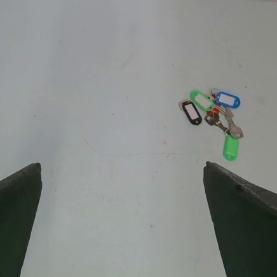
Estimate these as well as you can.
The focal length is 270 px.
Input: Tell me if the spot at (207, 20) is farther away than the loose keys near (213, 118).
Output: Yes.
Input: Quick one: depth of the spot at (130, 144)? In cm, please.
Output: 45 centimetres.
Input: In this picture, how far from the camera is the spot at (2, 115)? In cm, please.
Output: 44 centimetres.
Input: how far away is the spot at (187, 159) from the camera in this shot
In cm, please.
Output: 45 centimetres.
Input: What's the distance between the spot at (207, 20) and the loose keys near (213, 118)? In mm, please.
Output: 242 millimetres.
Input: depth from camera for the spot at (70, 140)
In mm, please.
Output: 438 millimetres.
